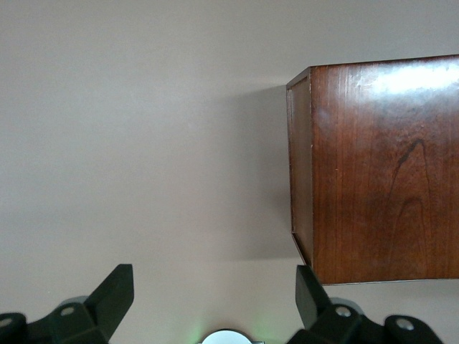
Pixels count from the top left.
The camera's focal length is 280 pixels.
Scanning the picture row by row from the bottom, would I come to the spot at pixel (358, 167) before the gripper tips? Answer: No.
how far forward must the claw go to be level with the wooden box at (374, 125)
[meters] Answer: Around 0.249 m to go.
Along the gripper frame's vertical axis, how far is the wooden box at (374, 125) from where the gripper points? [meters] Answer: Go 0.113 m up.
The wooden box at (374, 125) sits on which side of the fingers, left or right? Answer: I'm going with right.
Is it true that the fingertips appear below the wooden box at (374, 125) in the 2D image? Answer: Yes.
